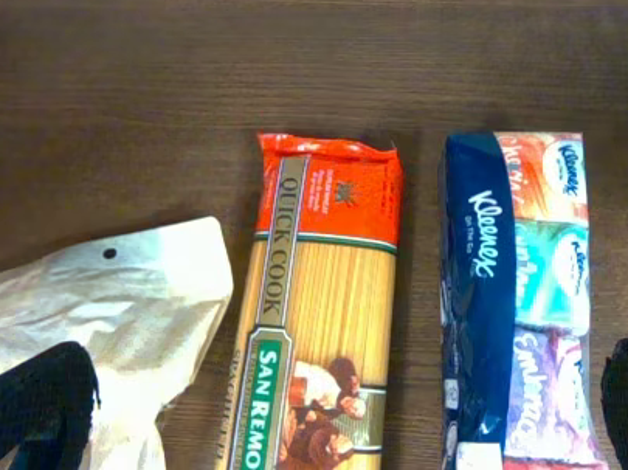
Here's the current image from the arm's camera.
Prompt: Operator question: is the flat orange pasta packet seen at (324, 298) to the gripper's left in this view? Write 1 for yes and 0 for no.
Response: 1

Prompt: What distance separates the flat orange pasta packet seen at (324, 298) from the camera? Round it. Answer in a sentence.
Response: The flat orange pasta packet seen at (324, 298) sits about 11 inches away.

